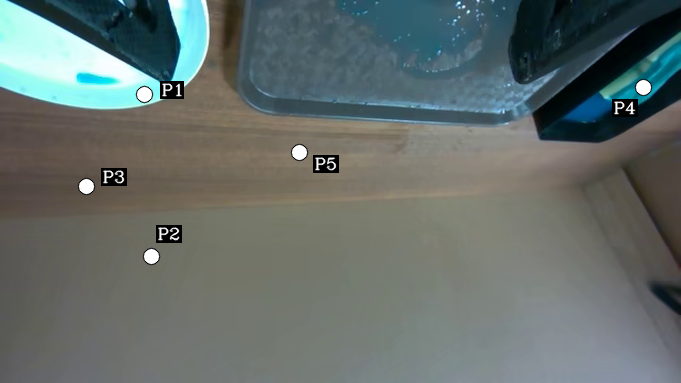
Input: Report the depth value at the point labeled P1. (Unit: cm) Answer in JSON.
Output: {"result_cm": 29.6}
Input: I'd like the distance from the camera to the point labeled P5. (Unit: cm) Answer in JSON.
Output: {"result_cm": 49.0}
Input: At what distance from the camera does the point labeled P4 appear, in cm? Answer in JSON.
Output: {"result_cm": 45.5}
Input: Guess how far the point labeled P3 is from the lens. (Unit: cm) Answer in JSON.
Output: {"result_cm": 45.8}
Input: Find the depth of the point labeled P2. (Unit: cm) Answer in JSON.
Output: {"result_cm": 52.6}
